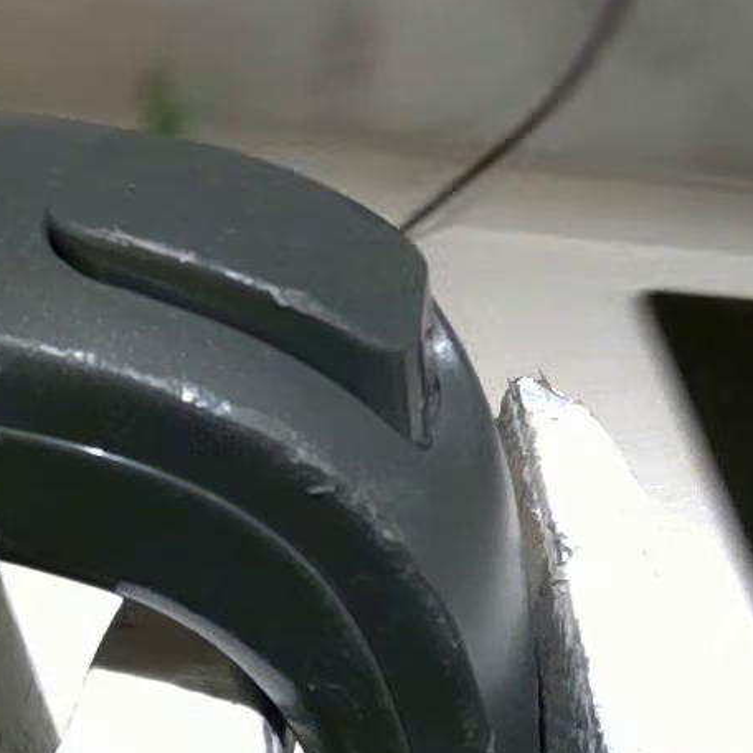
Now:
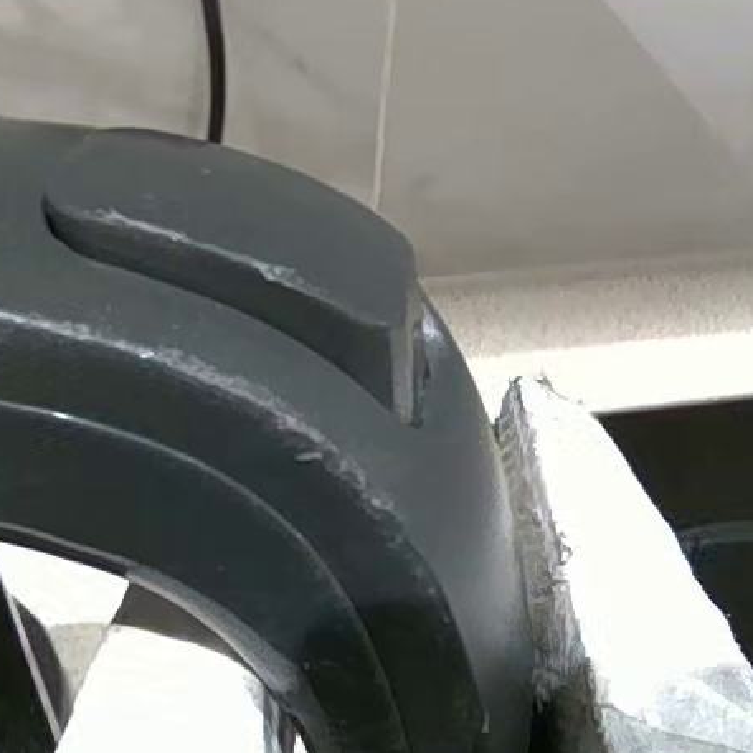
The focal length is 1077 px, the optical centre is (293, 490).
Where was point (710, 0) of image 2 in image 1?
out of view
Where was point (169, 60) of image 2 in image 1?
out of view
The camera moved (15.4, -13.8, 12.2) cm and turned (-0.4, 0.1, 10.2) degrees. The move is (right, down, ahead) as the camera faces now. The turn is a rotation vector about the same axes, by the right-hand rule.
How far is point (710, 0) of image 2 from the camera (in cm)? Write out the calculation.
Match in image 1: out of view, so can't triangulate
Estimated depth ≈ 47.1 cm
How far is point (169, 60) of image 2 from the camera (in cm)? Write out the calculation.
Match in image 1: out of view, so can't triangulate
Estimated depth ≈ 44.3 cm
